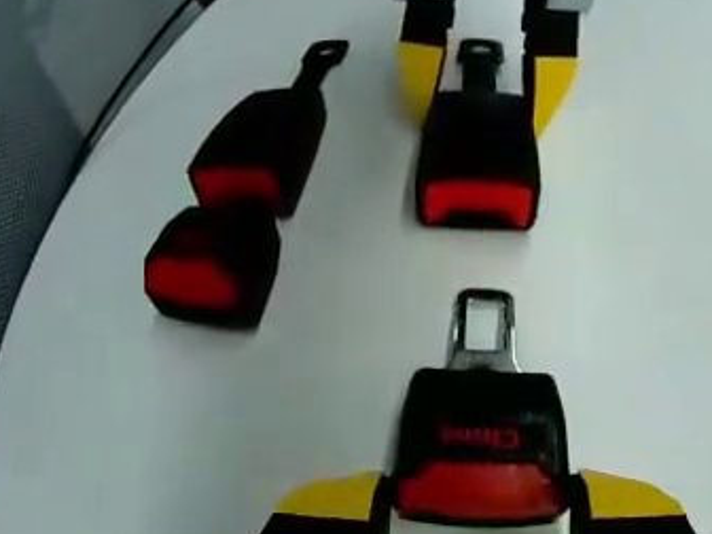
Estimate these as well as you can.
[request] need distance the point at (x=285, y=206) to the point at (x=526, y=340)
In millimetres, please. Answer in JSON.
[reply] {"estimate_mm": 120}
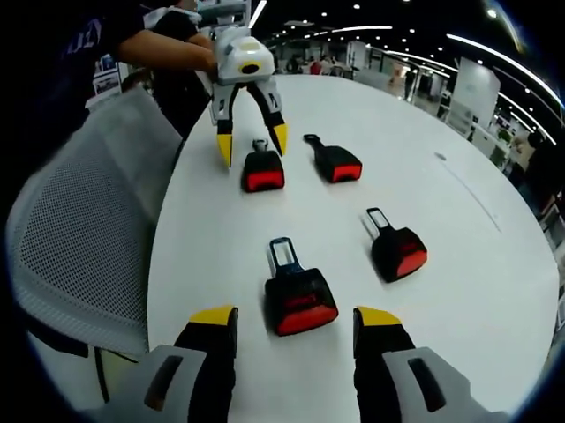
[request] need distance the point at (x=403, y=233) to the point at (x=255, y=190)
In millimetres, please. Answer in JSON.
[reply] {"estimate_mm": 188}
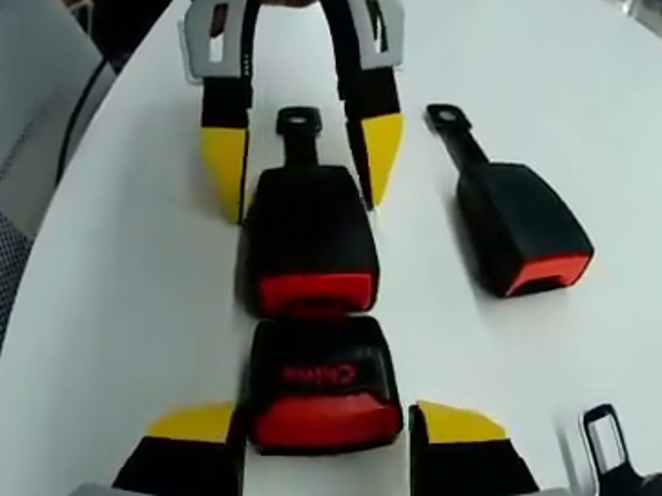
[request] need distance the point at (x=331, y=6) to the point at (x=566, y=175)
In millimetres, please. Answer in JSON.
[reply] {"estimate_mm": 199}
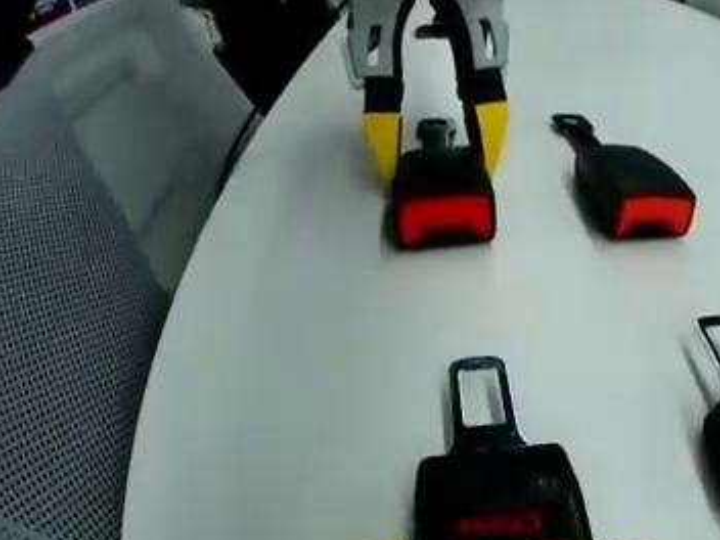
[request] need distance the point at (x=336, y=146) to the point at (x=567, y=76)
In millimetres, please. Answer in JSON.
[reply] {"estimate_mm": 263}
